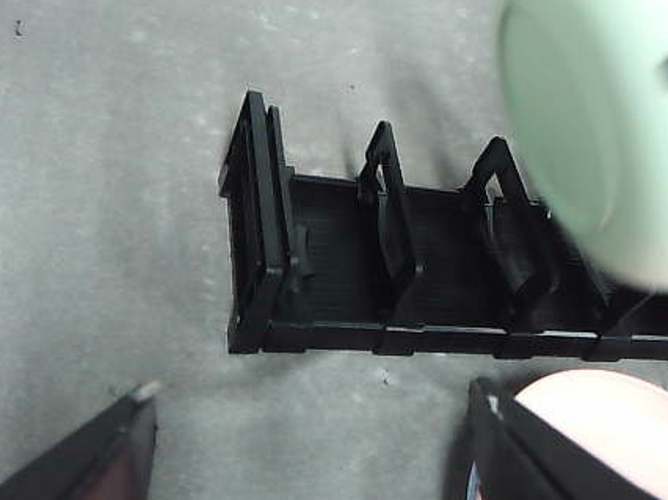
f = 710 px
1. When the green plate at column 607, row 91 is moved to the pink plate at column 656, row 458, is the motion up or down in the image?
Down
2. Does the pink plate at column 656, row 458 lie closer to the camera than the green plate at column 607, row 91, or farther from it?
Farther
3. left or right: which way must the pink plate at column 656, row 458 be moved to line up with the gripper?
Left
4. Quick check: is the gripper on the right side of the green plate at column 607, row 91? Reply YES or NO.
NO
